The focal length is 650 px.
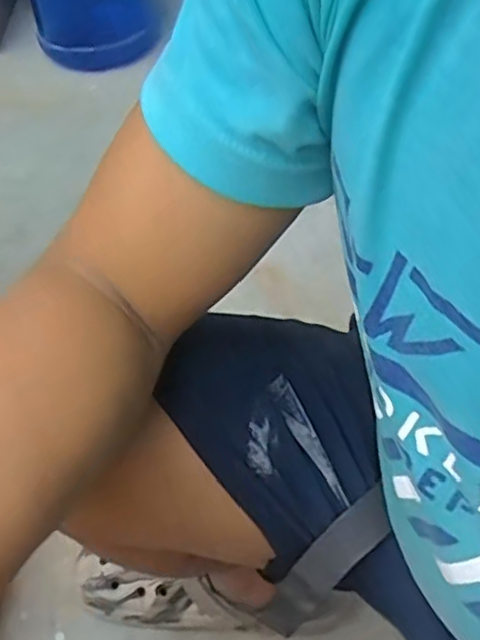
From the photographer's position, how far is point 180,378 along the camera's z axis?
377 millimetres

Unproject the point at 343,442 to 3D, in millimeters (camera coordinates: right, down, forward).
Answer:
(60, 73, 404)

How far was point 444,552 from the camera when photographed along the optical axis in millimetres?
298

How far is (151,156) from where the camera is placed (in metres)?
0.284

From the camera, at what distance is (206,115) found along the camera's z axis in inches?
9.83

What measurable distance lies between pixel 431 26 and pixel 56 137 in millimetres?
1112

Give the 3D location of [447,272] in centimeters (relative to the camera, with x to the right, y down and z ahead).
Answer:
(6.4, -1.5, 21.2)

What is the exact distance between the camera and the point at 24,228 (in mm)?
1106

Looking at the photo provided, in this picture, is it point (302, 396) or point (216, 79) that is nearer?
point (216, 79)

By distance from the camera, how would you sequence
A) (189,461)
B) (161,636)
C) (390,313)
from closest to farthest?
(390,313) → (189,461) → (161,636)

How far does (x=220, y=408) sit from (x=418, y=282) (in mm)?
182

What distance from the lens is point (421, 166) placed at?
206 mm

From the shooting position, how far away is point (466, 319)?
0.705 ft

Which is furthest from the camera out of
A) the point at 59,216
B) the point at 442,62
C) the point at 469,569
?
the point at 59,216

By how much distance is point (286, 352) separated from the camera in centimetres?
41.2

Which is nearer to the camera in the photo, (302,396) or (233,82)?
(233,82)

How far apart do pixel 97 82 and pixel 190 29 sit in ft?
3.786

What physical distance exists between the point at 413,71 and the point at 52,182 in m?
1.076

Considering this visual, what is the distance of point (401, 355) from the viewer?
0.251 m

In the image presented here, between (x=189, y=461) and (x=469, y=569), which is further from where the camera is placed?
(x=189, y=461)

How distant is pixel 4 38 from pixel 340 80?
4.863 feet

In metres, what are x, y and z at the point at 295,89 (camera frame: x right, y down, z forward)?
(0.019, -0.081, 0.230)

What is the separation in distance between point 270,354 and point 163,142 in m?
0.176
